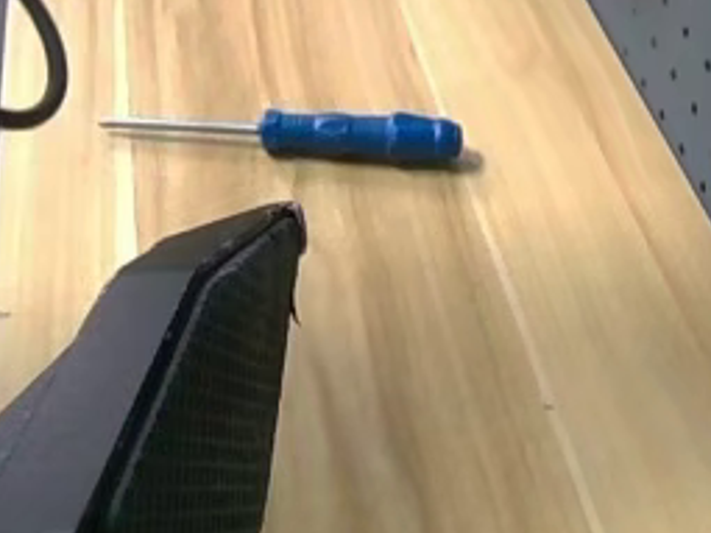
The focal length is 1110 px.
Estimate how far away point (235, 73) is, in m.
0.513
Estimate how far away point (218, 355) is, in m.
0.081
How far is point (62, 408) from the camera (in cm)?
6.9
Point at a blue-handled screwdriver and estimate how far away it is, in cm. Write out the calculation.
Position in the image: (402, 140)
Edges: (123, 132), (461, 139)
Apparent span = √((461 − 123)² + (139 − 132)²) = 338 px
Actual span ≈ 14.6 cm
Distance from the camera = focal length × actual span / apparent span = 1110 × 14.6 / 338 = 47.9 cm
